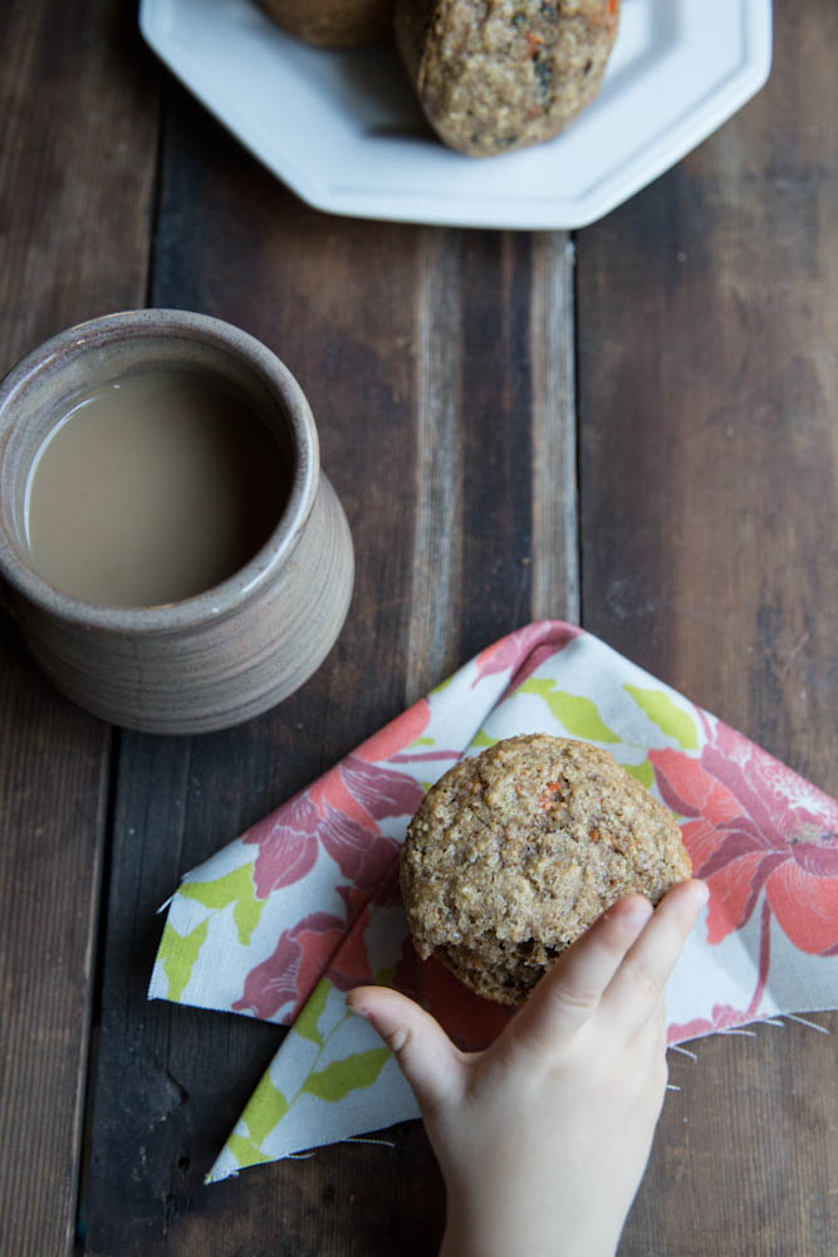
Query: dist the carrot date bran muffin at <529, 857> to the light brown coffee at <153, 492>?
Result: 12.9 cm
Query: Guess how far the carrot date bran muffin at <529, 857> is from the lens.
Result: 38.4 cm
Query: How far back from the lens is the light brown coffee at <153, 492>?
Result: 39.4 cm
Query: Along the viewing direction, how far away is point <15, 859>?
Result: 43.9 cm
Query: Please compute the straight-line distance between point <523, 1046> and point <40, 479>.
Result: 17.9 cm
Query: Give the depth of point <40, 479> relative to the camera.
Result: 39.0 cm
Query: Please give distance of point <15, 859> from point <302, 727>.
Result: 8.7 cm
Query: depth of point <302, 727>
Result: 44.7 cm
